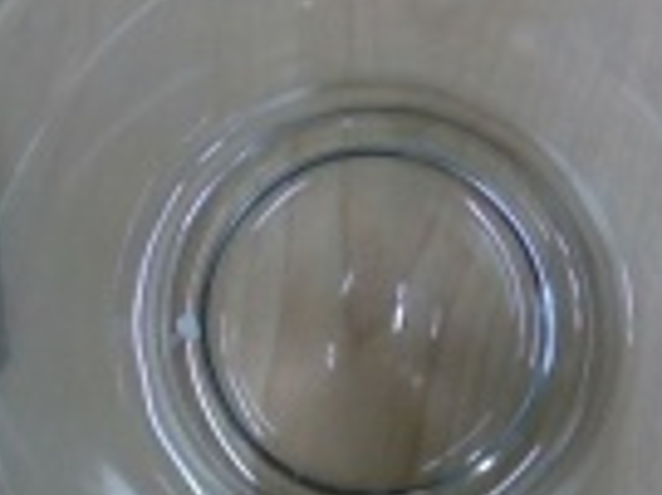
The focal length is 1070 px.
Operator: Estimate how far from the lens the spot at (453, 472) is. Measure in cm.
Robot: Maybe 14.6 cm.
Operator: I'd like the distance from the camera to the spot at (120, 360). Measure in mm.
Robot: Roughly 145 mm.
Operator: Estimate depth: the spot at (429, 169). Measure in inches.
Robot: I'd estimate 5.9 in.
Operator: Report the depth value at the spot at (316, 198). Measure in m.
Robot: 0.150 m from the camera.
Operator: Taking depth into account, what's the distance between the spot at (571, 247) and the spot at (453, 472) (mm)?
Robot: Looks like 34 mm.
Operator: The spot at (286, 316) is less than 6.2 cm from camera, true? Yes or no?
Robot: No.
